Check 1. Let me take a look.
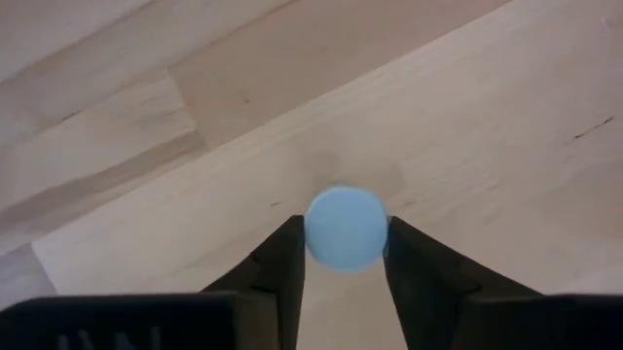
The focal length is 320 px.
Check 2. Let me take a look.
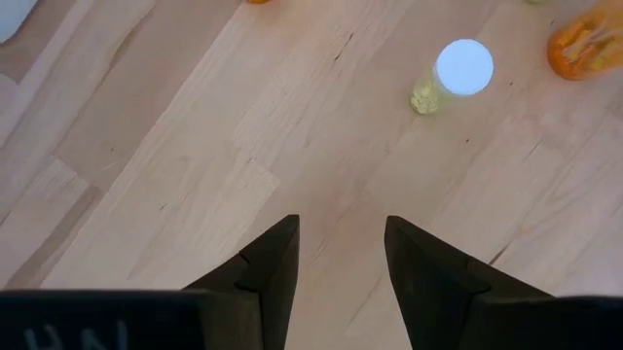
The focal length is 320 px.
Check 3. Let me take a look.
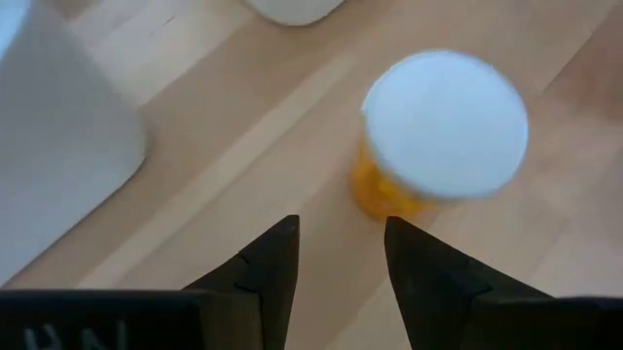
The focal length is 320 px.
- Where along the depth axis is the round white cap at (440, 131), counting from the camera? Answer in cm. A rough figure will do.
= 9
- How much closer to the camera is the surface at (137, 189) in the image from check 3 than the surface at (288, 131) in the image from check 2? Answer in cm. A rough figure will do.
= 7
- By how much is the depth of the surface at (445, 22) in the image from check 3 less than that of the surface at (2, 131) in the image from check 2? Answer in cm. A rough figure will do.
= 4
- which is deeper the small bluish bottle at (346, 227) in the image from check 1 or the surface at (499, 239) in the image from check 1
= surface at (499, 239) in the image from check 1
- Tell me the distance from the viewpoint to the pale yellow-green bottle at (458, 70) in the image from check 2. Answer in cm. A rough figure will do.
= 15
